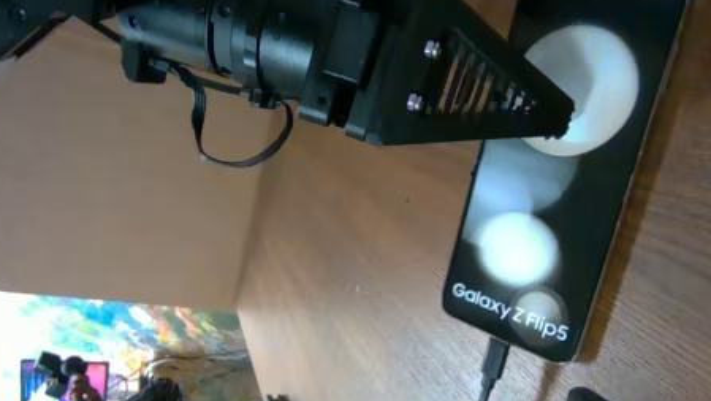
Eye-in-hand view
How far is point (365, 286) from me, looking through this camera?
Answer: 44 centimeters or so.
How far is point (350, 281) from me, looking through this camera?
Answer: 47 centimeters or so.
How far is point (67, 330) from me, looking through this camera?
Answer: 248 centimeters or so.
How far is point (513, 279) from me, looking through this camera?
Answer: 25 centimeters or so.
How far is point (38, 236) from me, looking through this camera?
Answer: 79 centimeters or so.
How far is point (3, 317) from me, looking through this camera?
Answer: 238 centimeters or so.
